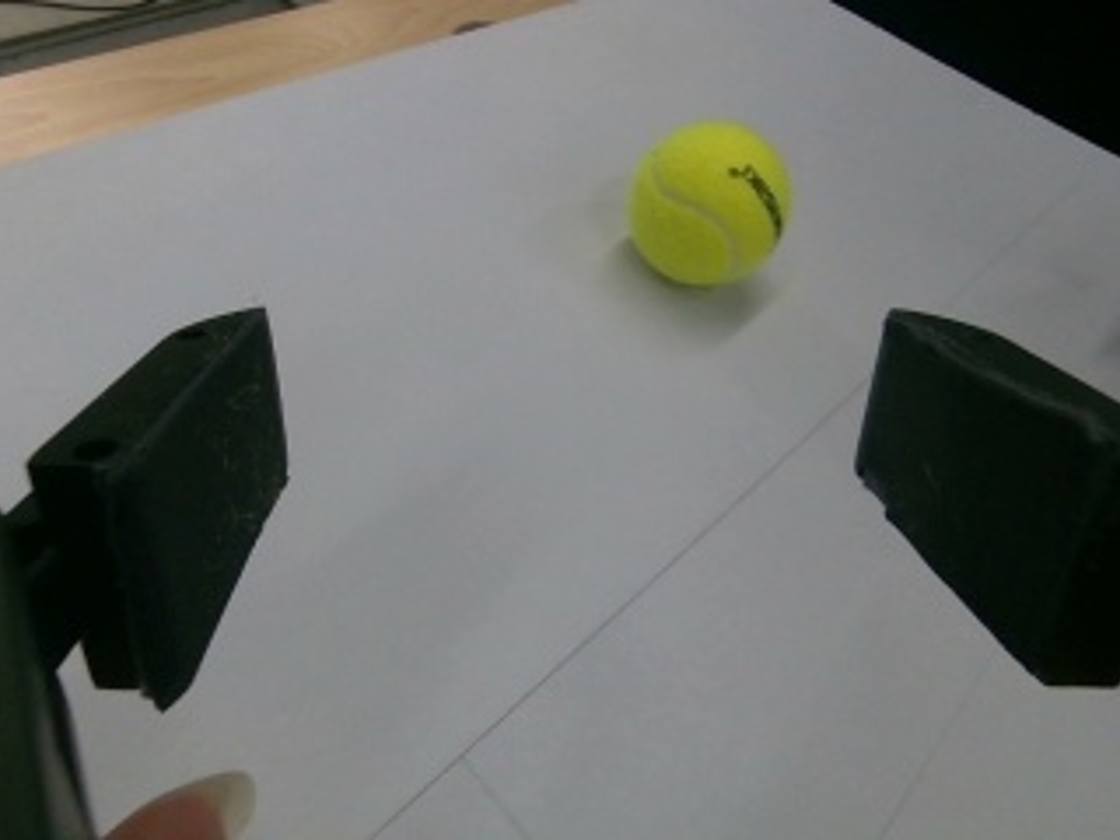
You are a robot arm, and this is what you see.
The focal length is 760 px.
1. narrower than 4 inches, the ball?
yes
